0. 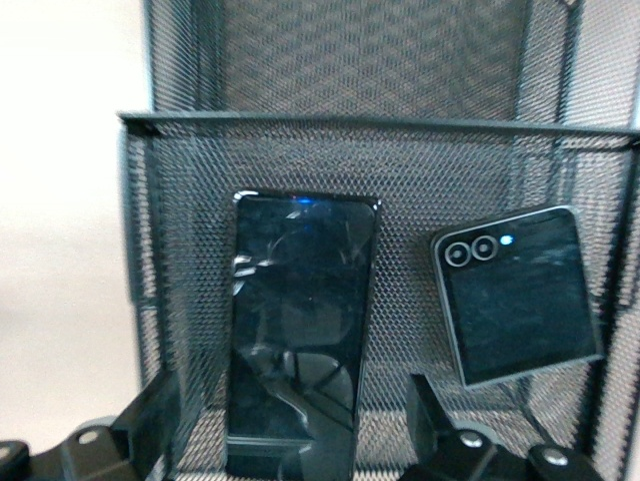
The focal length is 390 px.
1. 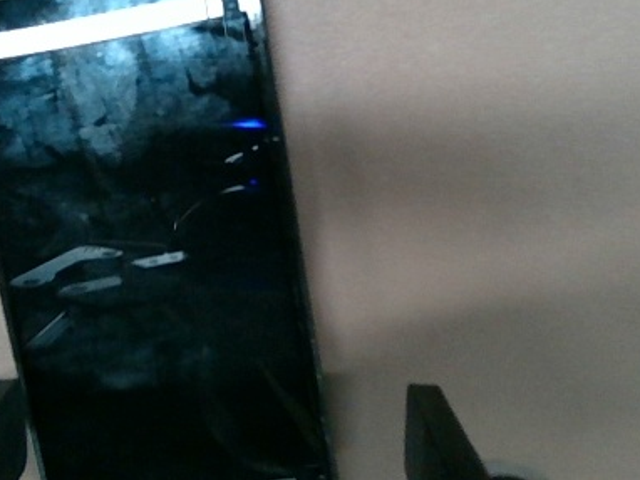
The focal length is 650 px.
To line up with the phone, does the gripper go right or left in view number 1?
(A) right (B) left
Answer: (B)
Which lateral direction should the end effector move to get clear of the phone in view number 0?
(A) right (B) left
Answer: (B)
